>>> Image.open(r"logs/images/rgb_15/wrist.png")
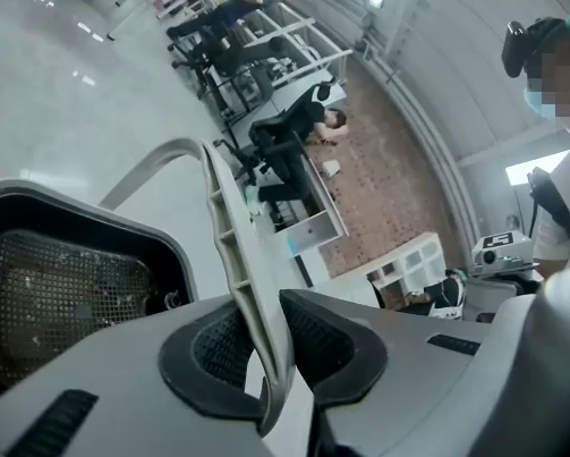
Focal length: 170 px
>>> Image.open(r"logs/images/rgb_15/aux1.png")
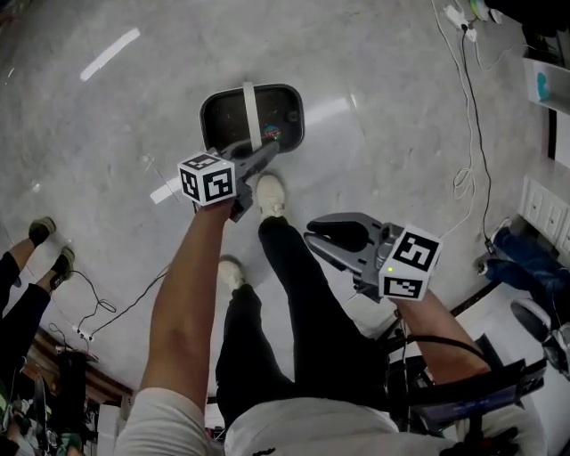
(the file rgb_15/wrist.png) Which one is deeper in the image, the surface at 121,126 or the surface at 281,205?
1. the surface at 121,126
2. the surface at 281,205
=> 2
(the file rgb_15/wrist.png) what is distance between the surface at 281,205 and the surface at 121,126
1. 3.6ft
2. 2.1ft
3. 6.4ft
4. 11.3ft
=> 3
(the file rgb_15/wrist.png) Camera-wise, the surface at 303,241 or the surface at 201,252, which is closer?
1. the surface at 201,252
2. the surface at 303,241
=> 1
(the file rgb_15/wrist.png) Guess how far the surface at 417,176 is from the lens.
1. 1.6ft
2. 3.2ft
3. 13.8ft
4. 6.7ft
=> 4
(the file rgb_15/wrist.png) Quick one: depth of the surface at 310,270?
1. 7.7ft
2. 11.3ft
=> 1
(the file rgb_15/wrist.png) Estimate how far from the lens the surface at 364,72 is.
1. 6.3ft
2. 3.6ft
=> 1
